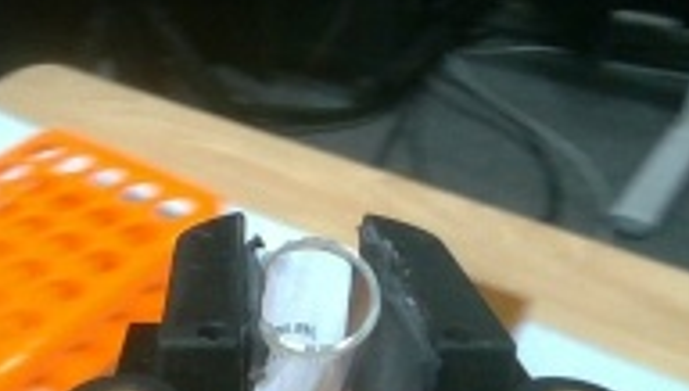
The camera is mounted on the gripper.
the surface at (80,364) depth from viewpoint - 30.1 cm
distance between the surface at (568,213) and the surface at (489,84) - 49.2 cm
closer to camera (the surface at (489,84) vs the surface at (195,141)) - The surface at (195,141)
front-most of the surface at (522,80), the surface at (644,285) - The surface at (644,285)
the surface at (30,209) camera depth - 33.9 cm
lens-to-surface at (568,213) distance - 149.0 cm
measured distance the surface at (30,209) to the surface at (522,80) - 166.7 cm
the surface at (644,285)–the surface at (80,364) distance - 27.6 cm
